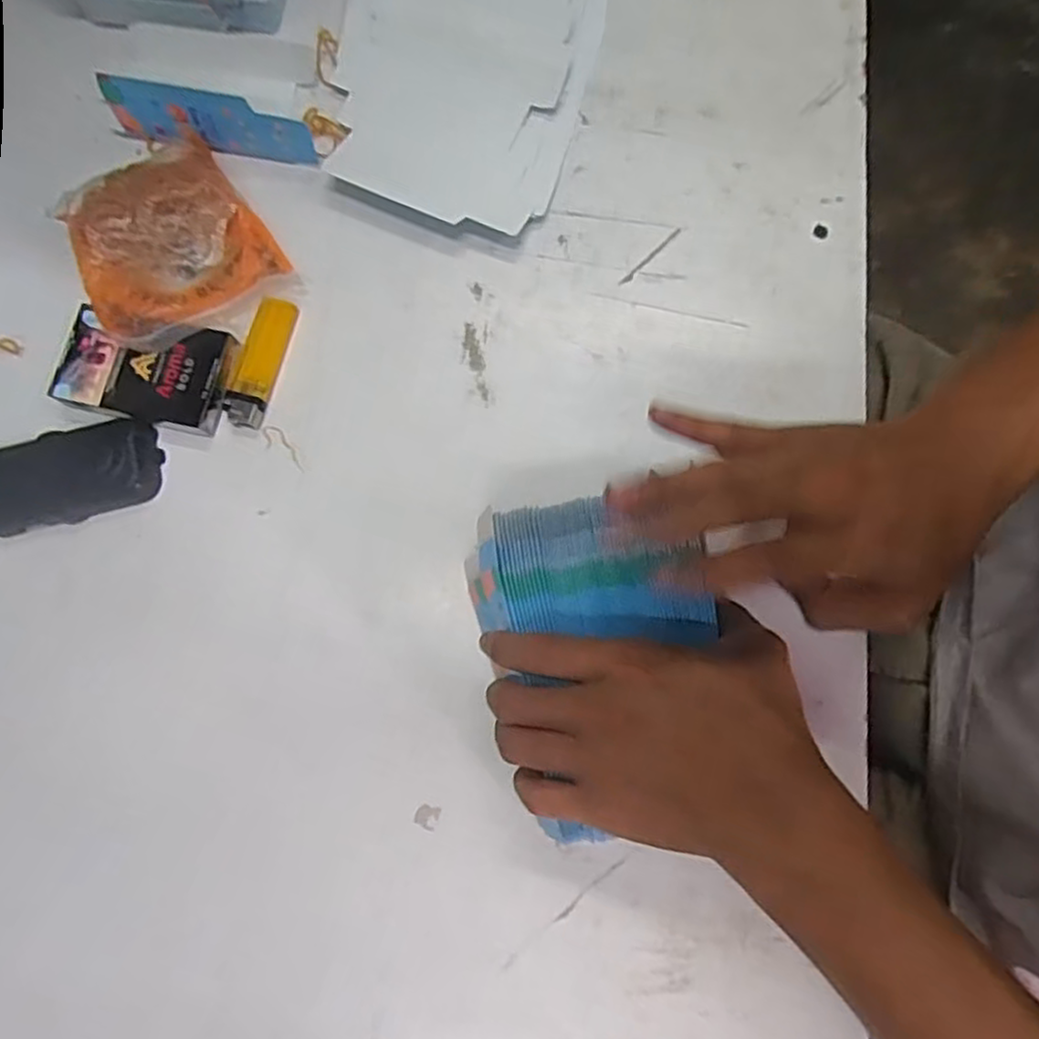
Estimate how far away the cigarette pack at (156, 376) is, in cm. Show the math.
Edges: (62, 353), (225, 387)
True size ≈ 10.0 cm
Size in pixels = √((225 - 62)² + (387 - 353)²) = 167 px
Focal length ≈ 710 px
Depth = focal length × true size / size in pixels = 710 × 10.0 / 167 = 42.5 cm
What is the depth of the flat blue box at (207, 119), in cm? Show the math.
Edges: (106, 103), (313, 138)
True size ≈ 13.2 cm
Size in pixels = √((313 - 106)² + (138 - 103)²) = 210 px
Depth = focal length × true size / size in pixels = 710 × 13.2 / 210 = 44.6 cm
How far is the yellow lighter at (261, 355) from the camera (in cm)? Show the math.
Edges: (282, 299), (237, 426)
True size ≈ 8.3 cm
Size in pixels = √((282 - 237)² + (426 - 299)²) = 135 px
Depth = focal length × true size / size in pixels = 710 × 8.3 / 135 = 43.7 cm
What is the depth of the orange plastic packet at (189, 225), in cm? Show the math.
Edges: (89, 305), (256, 212)
True size ≈ 11.7 cm
Size in pixels = √((256 - 89)² + (305 - 212)²) = 191 px
Depth = focal length × true size / size in pixels = 710 × 11.7 / 191 = 43.5 cm
